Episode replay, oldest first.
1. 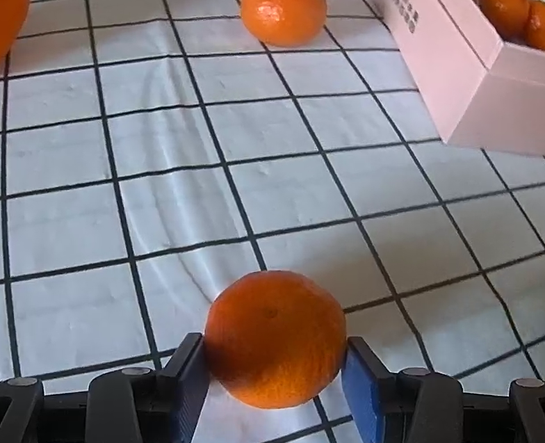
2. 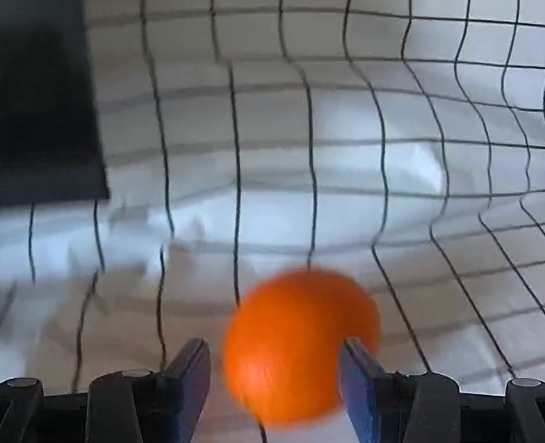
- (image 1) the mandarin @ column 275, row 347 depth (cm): 13.0
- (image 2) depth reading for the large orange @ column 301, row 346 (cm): 20.9
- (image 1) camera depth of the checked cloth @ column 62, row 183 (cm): 20.0
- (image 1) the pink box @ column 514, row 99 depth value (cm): 23.7
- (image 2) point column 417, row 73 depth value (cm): 36.7
